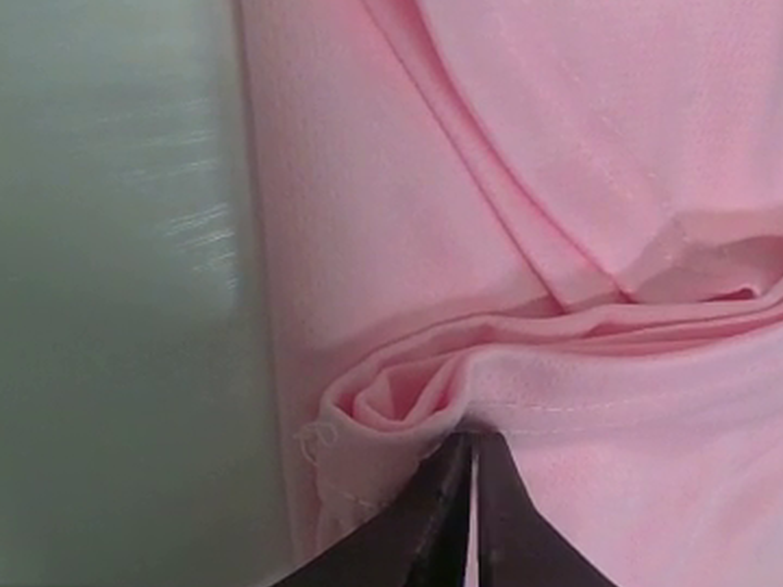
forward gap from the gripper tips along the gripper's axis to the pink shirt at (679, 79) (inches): 2.3
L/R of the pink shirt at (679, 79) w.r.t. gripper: right
